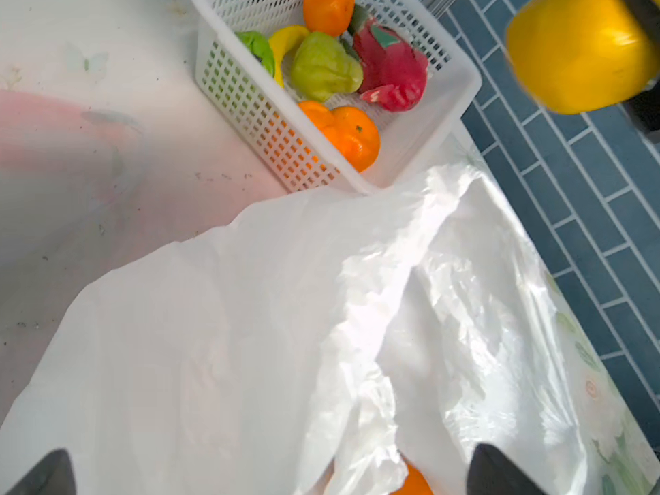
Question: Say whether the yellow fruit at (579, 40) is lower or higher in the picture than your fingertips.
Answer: higher

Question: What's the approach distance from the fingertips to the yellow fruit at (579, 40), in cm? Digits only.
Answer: 17.8

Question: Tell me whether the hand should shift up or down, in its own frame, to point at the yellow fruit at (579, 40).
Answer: up

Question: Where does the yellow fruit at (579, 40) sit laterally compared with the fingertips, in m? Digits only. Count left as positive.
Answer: -0.157

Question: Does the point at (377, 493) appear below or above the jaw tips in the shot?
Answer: below

